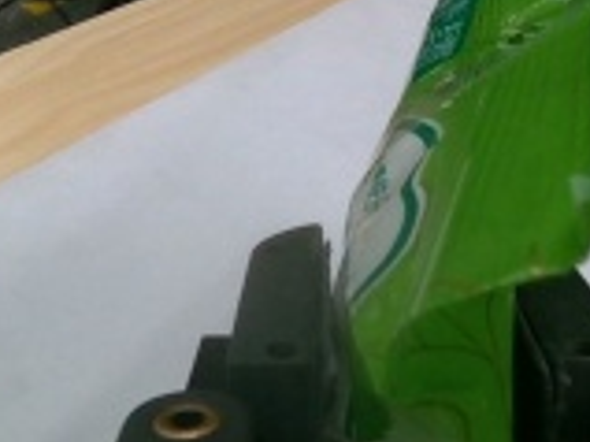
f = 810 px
Question: depth from camera for the green snack bag at (465, 261)
Answer: It's 73 mm away.

Question: Tell me how far into the scene the spot at (165, 83) sits, measured from the camera.
Answer: 327 mm or so.

Question: Let me check the distance from the green snack bag at (465, 261) to the spot at (98, 72).
Answer: That's roughly 279 mm.

Question: How far is the spot at (98, 72) from where the picture was taken?
Answer: That's 328 mm.

Question: Depth-wise, the spot at (320, 150) or the spot at (517, 72): which comes first?
Answer: The spot at (517, 72) is closer.

Question: What's the camera's distance to the spot at (343, 113)?
Answer: Roughly 307 mm.

Question: What is the depth value of the spot at (469, 150)?
Answer: That's 77 mm.

Question: What depth would a depth sensor at the camera report for the spot at (354, 369)?
Answer: It's 80 mm away.

